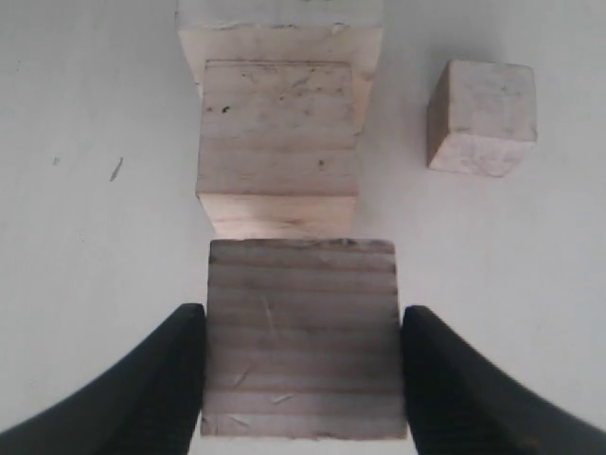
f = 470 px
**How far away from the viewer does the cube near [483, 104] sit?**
20.6 centimeters

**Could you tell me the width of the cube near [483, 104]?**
5.4 centimeters

